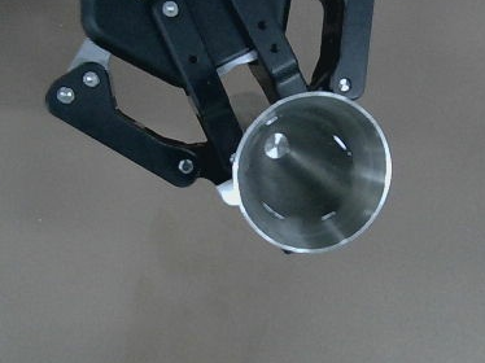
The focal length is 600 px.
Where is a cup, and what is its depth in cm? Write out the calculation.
Location: (309, 176)
Edge pixels: (312, 92), (312, 253)
Size in pixels = 253 - 92 = 161 px
True size: about 4.9 cm
Depth = focal length * true size / size in pixels = 600 * 4.9 / 161 = 18.3 cm
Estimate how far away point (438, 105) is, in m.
0.408
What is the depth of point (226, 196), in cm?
22.6
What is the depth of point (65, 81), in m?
0.202
